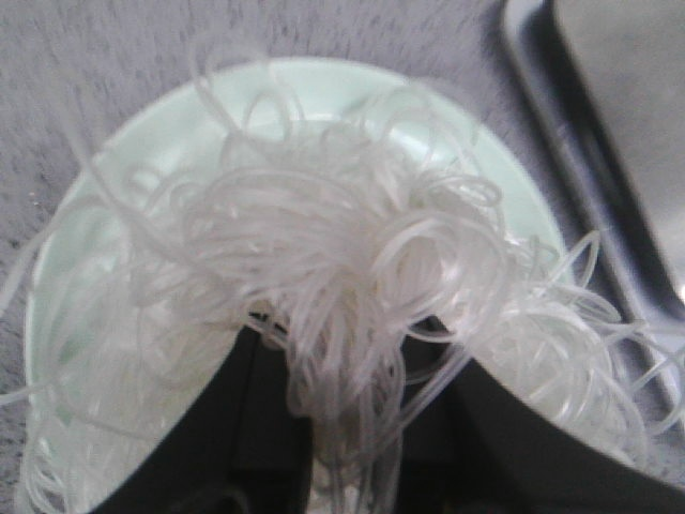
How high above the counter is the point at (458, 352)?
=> ~9.7 cm
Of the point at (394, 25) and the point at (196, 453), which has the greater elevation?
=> The point at (196, 453)
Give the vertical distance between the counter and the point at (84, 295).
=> ~1.6 cm
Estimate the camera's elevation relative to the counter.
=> ~19.5 cm
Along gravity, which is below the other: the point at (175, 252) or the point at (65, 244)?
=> The point at (65, 244)
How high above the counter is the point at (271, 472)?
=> ~12.0 cm
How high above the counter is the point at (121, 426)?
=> ~3.2 cm
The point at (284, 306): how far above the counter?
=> ~8.4 cm
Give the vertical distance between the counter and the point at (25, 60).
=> ~0.0 cm
